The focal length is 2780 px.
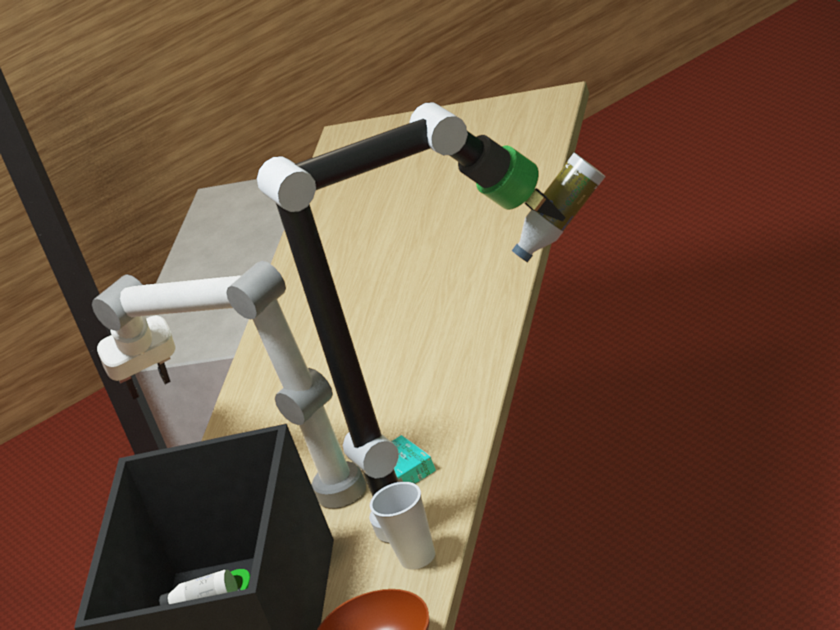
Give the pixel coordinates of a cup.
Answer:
(404, 523)

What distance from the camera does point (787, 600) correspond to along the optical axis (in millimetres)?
5100

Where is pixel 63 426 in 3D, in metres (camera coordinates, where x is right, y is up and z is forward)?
(-0.815, -0.254, 6.357)

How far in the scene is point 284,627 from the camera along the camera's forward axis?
12.428 ft

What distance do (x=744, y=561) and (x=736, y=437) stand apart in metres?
0.393

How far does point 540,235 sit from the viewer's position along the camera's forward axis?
4.009m

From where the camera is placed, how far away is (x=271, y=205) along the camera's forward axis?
19.159 feet

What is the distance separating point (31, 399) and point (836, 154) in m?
1.918

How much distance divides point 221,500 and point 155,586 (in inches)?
6.23

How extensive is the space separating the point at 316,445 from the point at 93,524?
6.388 feet

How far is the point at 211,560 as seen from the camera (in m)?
4.148

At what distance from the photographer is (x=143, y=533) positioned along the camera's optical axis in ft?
13.334

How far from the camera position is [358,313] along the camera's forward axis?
15.180ft

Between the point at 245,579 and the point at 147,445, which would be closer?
the point at 245,579

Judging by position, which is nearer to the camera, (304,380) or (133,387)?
(304,380)

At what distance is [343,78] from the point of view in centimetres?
644.3

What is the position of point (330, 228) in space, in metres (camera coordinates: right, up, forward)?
(-0.156, 0.152, 4.889)
